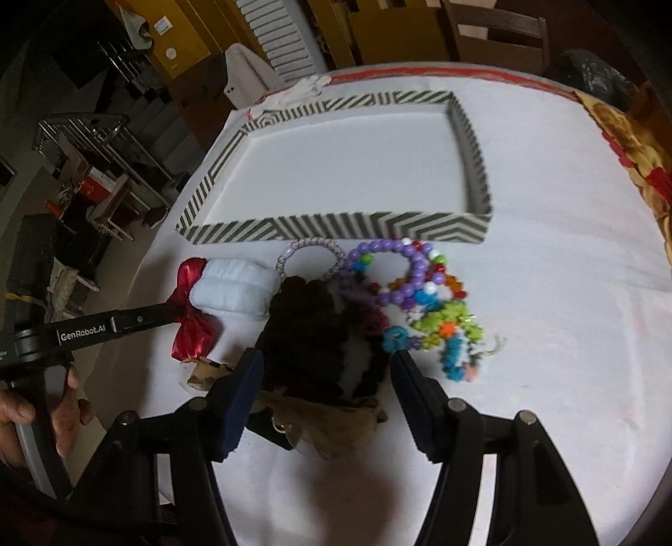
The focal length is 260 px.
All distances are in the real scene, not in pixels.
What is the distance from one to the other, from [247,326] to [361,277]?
109 millimetres

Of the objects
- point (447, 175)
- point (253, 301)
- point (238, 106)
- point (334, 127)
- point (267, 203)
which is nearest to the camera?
point (253, 301)

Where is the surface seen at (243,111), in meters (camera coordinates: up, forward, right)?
(0.420, 0.488, -0.194)

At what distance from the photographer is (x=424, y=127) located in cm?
26.1

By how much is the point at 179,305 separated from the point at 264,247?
10.9 cm

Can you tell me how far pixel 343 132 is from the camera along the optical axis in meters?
0.30

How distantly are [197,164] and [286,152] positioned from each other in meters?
2.25

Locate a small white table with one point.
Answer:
[109, 197]

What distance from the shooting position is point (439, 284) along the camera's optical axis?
0.549ft

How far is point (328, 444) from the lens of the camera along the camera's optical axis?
0.13 meters

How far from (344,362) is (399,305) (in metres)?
0.06

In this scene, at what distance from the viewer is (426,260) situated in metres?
0.18

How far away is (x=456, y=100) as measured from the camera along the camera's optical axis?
0.716ft

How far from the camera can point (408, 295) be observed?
0.542 feet

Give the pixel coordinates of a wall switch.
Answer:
(161,26)

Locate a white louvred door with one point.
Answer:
(290,38)

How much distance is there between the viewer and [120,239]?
220.9 centimetres

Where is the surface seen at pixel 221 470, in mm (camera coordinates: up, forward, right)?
(-158, 168, -90)

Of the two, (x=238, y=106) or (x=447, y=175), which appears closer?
(x=447, y=175)

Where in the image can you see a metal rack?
(84, 130)

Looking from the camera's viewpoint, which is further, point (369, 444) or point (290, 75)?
point (290, 75)
